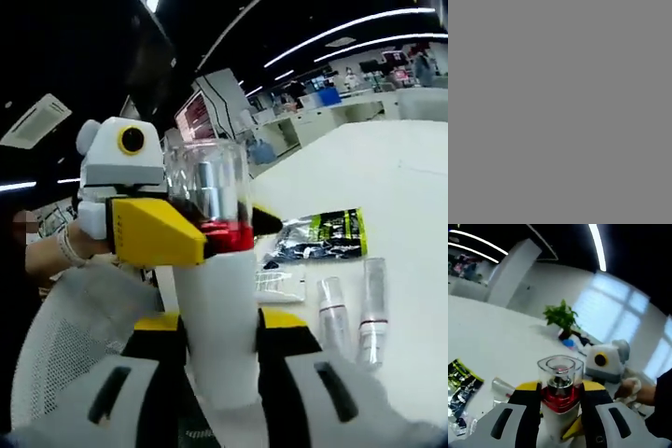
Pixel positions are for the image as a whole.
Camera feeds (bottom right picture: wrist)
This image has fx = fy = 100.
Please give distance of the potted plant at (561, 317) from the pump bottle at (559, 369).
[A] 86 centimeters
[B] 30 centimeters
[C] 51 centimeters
[A]
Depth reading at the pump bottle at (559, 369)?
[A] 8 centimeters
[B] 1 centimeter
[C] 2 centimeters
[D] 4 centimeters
[A]
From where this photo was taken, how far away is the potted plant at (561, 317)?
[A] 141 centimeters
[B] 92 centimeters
[B]
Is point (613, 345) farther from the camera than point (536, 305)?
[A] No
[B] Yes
[A]
